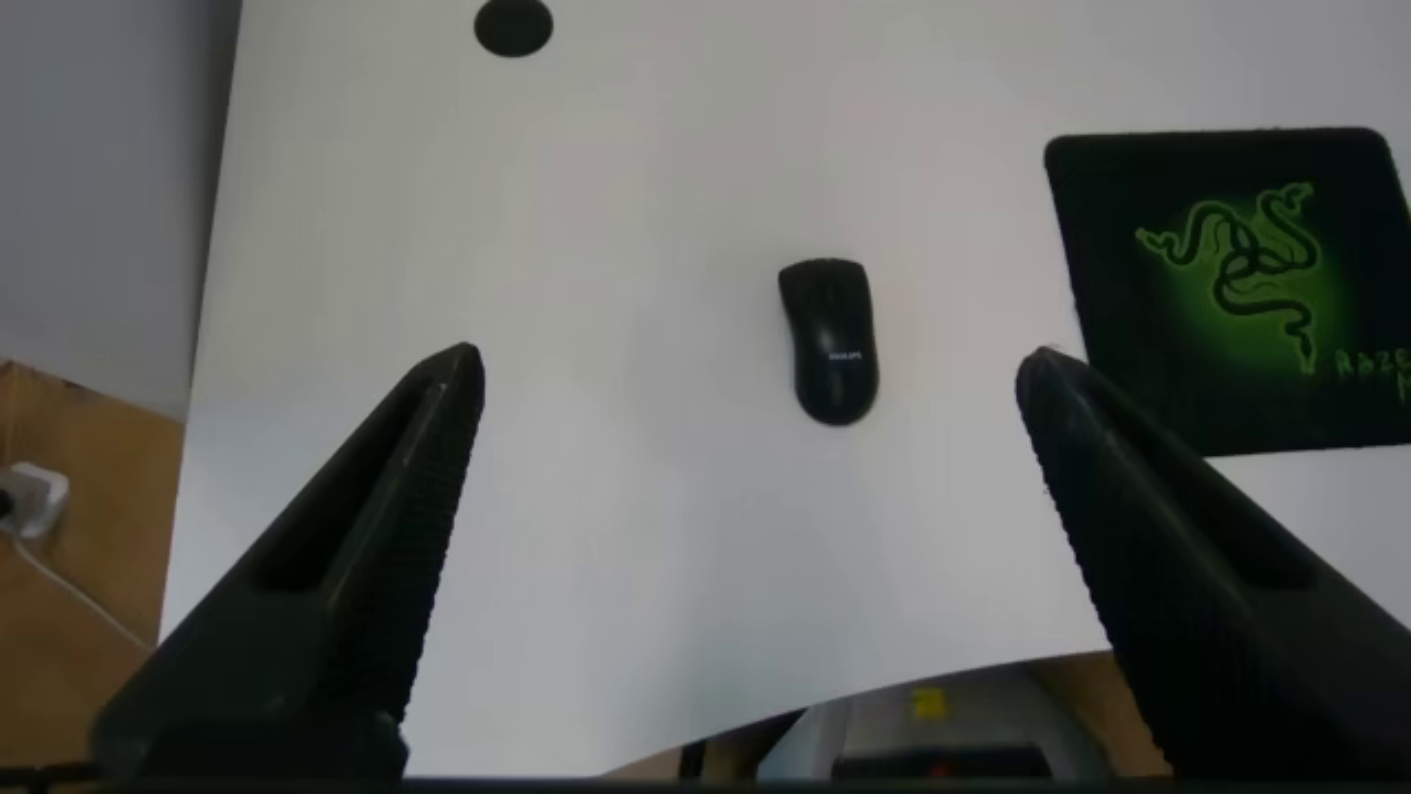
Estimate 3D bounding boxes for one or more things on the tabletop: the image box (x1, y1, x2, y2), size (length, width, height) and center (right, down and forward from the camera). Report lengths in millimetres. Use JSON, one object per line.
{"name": "black computer mouse", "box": [778, 258, 880, 426], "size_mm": [105, 54, 34], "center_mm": [80, -36, 466]}

